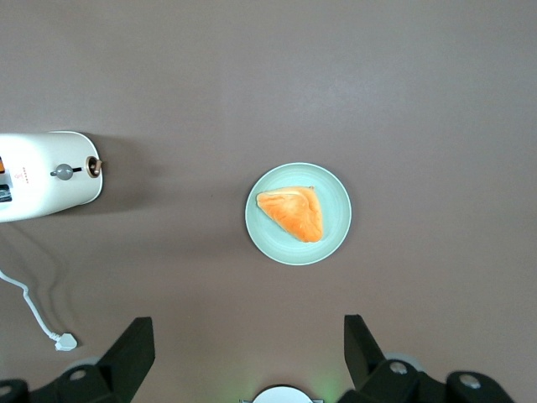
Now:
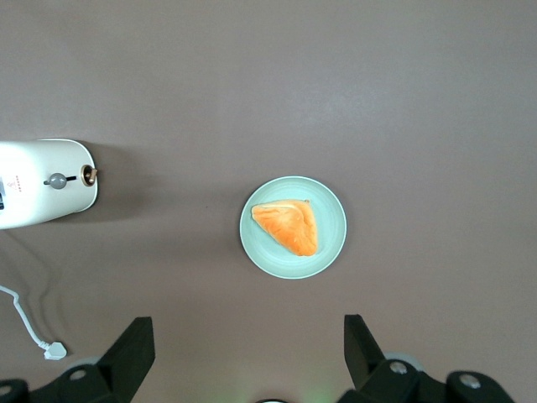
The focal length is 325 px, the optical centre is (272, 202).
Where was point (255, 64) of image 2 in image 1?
[257, 51]
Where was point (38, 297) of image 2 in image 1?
[47, 290]
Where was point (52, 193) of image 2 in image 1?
[58, 184]
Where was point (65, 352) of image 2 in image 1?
[76, 343]
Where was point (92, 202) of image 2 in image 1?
[98, 194]
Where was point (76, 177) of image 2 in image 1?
[82, 168]
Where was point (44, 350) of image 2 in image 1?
[55, 341]
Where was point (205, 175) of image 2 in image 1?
[209, 164]
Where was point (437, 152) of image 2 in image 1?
[441, 136]
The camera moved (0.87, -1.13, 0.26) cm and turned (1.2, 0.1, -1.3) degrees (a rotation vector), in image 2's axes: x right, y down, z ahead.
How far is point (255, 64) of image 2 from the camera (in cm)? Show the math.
Same point in image 1: (257, 51)
Lens distortion: small
Corrected for the turn = (257, 51) rotated by (-1.2, -0.1, 1.3) degrees = (260, 59)
Shift in x = 260 - 255 = 5 px, too small to triangulate
Depth by eye: about 57.4 cm
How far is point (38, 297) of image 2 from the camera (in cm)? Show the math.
Same point in image 1: (47, 290)
Lens distortion: small
Corrected for the turn = (47, 290) rotated by (-1.2, -0.1, 1.3) degrees = (43, 292)
Shift in x = 43 - 38 = 5 px, too small to triangulate
Depth by eye: about 66.3 cm
